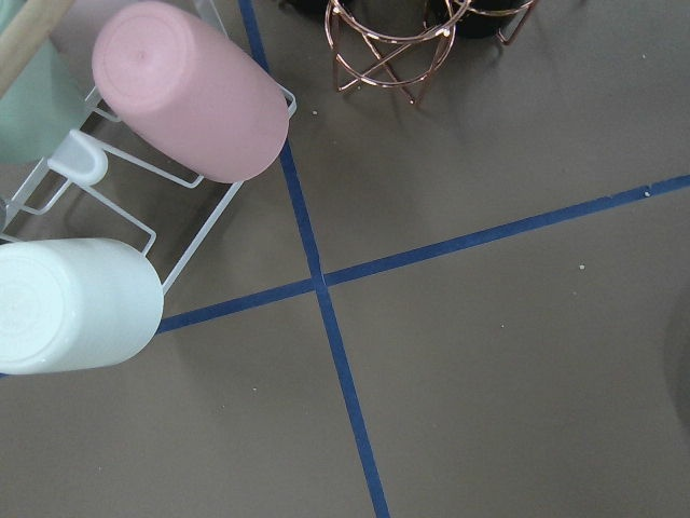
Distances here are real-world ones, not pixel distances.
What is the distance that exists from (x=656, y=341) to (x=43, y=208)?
47.6 cm

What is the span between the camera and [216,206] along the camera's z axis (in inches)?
15.03

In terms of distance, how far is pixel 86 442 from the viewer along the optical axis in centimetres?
37.0

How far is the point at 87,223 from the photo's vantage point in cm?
38.0

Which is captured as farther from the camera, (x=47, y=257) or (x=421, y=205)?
(x=421, y=205)

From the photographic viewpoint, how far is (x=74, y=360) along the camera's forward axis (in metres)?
0.234

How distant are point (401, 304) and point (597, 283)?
15.2cm

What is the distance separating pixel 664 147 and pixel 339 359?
0.304m

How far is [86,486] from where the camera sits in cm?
36.8

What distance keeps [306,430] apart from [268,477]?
0.044m

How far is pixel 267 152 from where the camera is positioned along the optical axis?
0.309 metres

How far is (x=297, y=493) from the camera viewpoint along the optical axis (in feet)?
1.217

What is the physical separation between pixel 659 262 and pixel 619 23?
7.60 inches

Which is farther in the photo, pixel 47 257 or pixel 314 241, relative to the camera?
pixel 314 241

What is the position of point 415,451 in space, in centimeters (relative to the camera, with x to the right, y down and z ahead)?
(5.2, 14.2, 37.4)

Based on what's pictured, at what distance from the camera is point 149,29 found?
22.5 centimetres

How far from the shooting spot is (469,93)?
393 mm

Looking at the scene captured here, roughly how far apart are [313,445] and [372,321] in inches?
4.02

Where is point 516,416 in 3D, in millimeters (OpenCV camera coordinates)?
(129, 116, 377)

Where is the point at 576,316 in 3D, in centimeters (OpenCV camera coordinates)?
(17.6, 4.2, 38.3)
